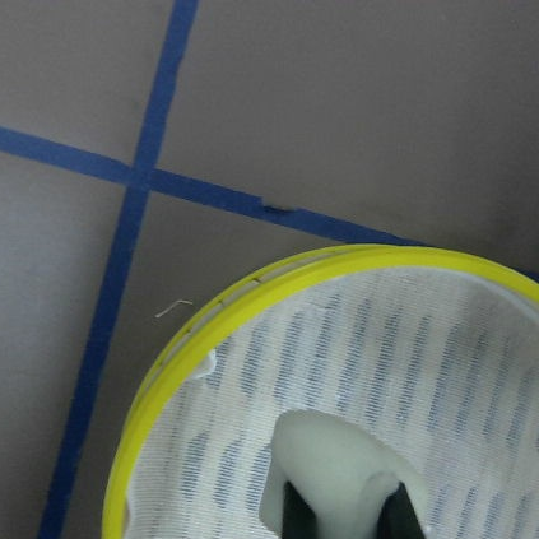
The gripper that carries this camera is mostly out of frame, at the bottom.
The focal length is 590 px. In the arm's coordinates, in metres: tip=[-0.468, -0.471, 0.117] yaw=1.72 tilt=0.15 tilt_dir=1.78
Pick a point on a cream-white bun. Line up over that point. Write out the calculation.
Cream-white bun: at (334, 491)
Going straight down, the gripper lands at: (343, 519)
Gap right in the image ~ -0.005 m
Gap up in the image ~ 0.015 m
Image right, in the arm's axes = (cos(yaw), sin(yaw)) = (cos(1.72), sin(1.72)) = (-0.149, 0.989)
Image up, in the arm's axes = (-sin(yaw), cos(yaw)) = (-0.989, -0.149)
Move = gap right * image right + gap up * image up = -0.005 * (-0.149, 0.989) + 0.015 * (-0.989, -0.149) = (-0.014, -0.007) m
Target = tip + move = (-0.468, -0.471) + (-0.014, -0.007) = (-0.482, -0.478) m
Length of the move = sqrt((-0.014)**2 + (-0.007)**2) = 0.016 m
Lined up before moving (within 0.02 m)? 0.016 < 0.02, so yes
